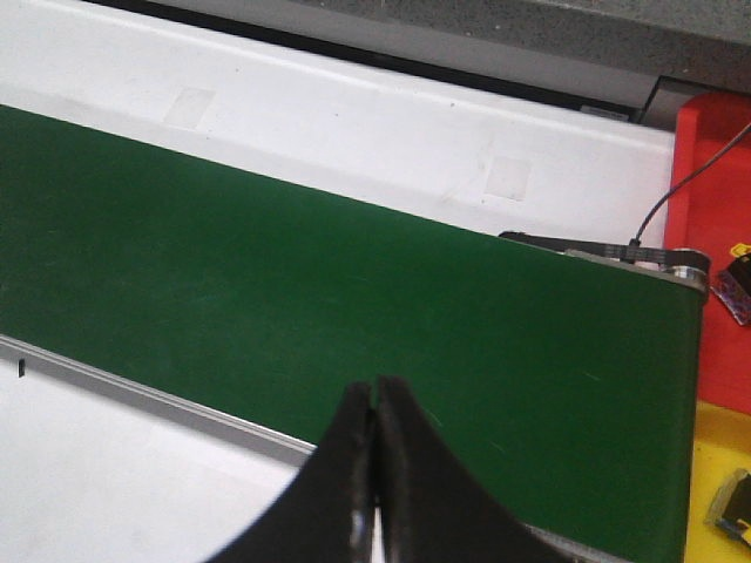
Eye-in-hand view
Operator: In this picture, the red plastic tray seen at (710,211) is left of the gripper or right?
Robot: right
Operator: The red plastic tray: how far in front of the fingers, along the direction the hand points? (in mm) Digits only.
Robot: 314
